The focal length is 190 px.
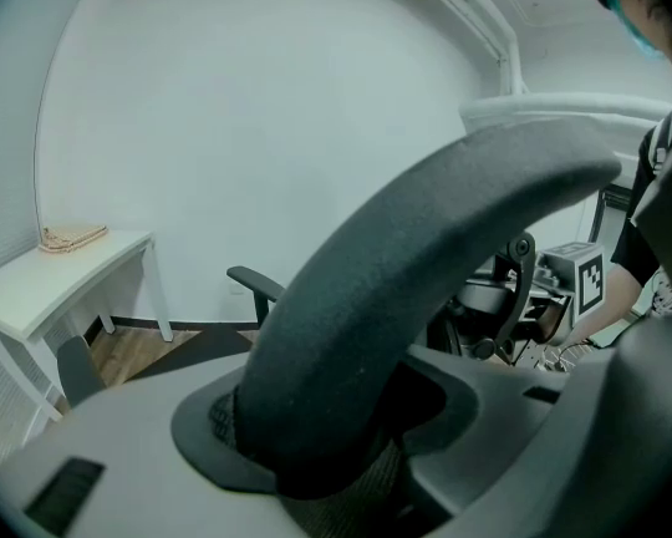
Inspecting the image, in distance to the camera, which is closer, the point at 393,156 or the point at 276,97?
the point at 276,97

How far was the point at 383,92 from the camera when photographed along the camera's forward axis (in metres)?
0.903

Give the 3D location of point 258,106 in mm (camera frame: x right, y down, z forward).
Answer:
(-395, -839, 718)

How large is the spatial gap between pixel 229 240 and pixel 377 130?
1149 millimetres

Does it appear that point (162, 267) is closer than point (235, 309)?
Yes

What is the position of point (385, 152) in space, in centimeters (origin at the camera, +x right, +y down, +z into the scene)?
(33.6, -76.4, 109.1)

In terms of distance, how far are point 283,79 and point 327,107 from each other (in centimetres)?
29.8

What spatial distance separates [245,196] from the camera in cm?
90.6

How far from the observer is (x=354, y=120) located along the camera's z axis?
928mm

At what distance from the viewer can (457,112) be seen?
45.34 inches

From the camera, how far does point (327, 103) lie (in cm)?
83.5

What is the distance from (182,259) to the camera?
0.900 metres

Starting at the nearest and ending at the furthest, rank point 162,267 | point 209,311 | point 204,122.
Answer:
point 204,122 < point 162,267 < point 209,311

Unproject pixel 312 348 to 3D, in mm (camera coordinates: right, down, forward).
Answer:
(-7, 25, 58)

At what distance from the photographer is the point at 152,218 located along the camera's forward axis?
73.7 centimetres

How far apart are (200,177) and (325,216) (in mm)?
745

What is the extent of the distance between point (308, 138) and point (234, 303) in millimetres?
1123

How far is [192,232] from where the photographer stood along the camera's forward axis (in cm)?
86.7

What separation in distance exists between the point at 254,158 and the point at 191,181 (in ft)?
1.190

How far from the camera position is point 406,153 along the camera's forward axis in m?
1.150

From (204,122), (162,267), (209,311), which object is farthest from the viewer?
(209,311)

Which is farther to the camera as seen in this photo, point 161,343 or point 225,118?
point 161,343

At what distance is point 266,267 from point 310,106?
0.987m
